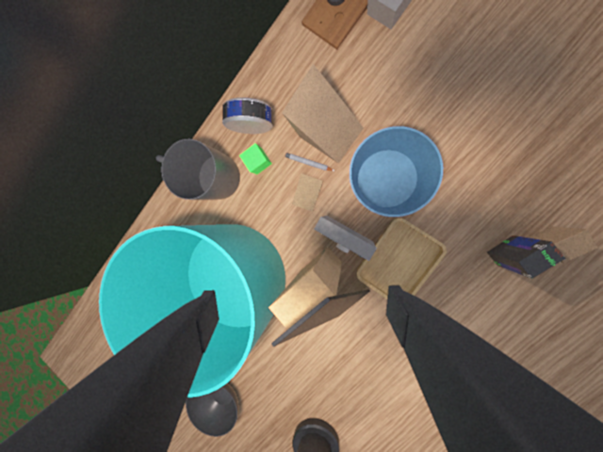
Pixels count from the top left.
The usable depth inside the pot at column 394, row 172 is 8.4cm.
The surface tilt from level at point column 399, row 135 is 83 deg.
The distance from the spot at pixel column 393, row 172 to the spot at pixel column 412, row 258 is 15.1cm.
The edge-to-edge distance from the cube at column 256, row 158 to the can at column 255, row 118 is 2.5cm.
